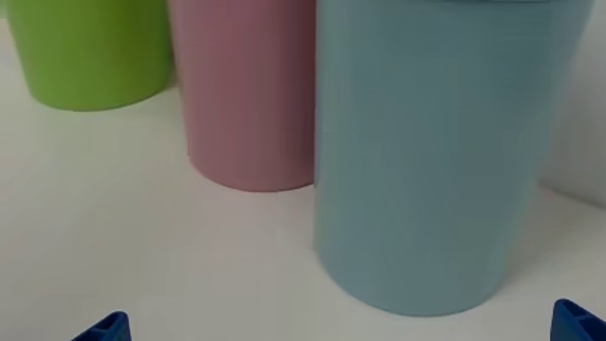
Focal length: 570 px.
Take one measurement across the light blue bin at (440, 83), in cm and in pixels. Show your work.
Actual size ≈ 13.6 cm
Edge pixels: (317, 118), (551, 116)
Size in the image = √((551 - 317)² + (118 - 116)²) = 234 px
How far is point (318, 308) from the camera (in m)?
0.38
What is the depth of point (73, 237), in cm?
42.4
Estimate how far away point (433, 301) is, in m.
0.37
